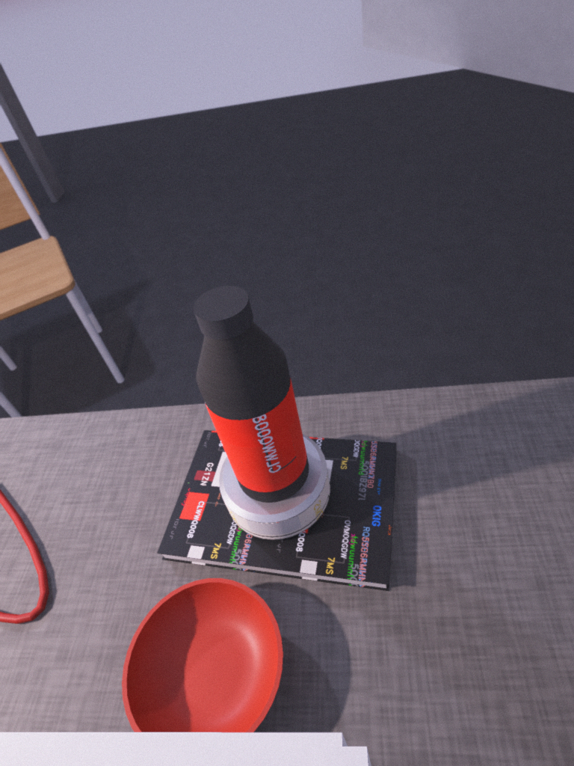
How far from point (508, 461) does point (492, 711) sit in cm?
18.2

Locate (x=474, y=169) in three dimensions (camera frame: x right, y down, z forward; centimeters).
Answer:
(102.5, -116.3, 264.3)

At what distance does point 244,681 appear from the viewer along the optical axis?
316 mm

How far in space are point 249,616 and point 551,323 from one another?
5.787ft

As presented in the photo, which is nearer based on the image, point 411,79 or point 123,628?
point 123,628

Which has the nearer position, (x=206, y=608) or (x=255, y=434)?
(x=255, y=434)

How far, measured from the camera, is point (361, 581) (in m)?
0.346

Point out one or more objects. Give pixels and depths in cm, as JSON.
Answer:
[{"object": "bowl", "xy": [203, 661], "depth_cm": 32.8}, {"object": "bottle", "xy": [250, 397], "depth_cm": 27.4}]

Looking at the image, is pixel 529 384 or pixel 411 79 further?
pixel 411 79

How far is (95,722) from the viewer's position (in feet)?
1.040

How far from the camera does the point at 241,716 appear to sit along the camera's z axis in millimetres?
300

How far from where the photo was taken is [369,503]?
38.0cm

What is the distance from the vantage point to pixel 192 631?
342 millimetres

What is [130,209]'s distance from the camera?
297.4 cm

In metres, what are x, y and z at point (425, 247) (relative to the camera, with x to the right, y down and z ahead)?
(0.631, -0.617, 2.206)

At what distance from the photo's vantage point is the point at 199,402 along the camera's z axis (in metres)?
1.753

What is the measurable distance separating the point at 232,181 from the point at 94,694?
10.091ft

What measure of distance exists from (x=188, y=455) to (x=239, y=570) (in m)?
0.126
